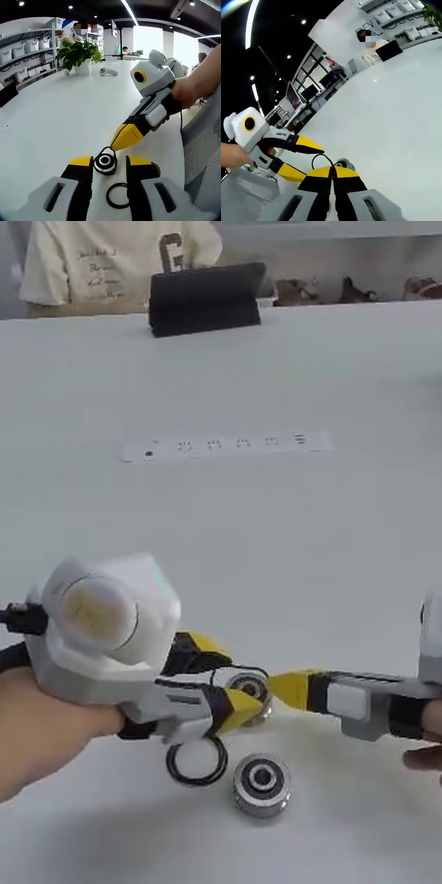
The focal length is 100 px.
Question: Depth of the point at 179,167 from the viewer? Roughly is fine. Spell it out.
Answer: thirteen centimetres

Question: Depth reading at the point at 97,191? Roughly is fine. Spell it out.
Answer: twelve centimetres

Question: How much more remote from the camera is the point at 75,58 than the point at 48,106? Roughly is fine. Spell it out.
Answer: twenty-six centimetres

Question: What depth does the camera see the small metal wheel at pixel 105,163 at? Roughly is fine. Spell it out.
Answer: fourteen centimetres

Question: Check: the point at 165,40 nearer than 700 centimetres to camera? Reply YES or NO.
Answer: YES

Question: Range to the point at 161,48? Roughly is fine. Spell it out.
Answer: three hundred sixty-nine centimetres

